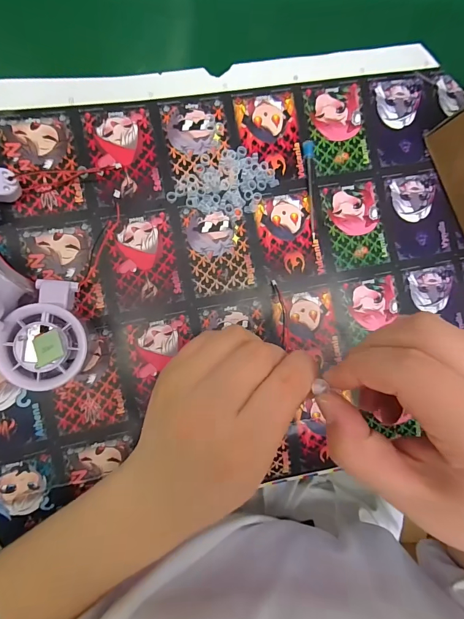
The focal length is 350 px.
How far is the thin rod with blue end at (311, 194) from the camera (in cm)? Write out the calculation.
Endpoints: (310, 139), (313, 241)
Physical span: about 9.5 cm
Span in pixels = sqrt((313 - 310)^2 + (241 - 139)^2) = 102 px
Distance = focal length * physical span / span in pixels = 350 * 9.5 / 102 = 32.6 cm
